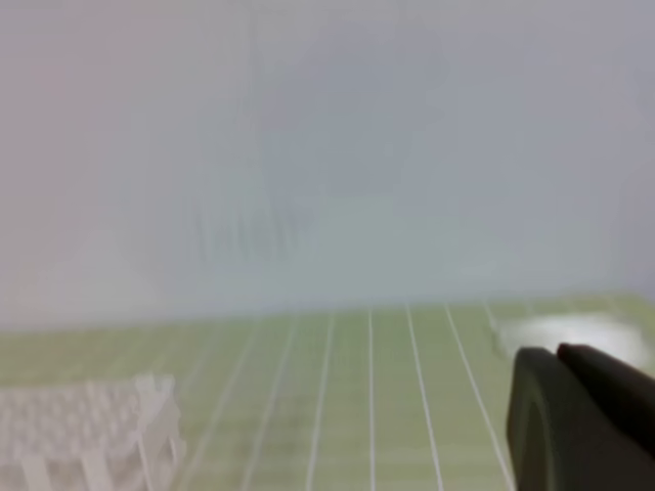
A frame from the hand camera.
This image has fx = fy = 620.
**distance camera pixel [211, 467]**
49.2 centimetres from the camera.

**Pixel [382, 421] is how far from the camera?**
53.3 centimetres or so.

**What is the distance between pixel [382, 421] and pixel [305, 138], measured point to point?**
Approximately 36.2 centimetres.

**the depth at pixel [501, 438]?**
It's about 49.3 centimetres away.

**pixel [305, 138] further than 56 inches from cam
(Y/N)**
N

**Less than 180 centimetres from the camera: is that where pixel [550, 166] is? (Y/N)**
Y

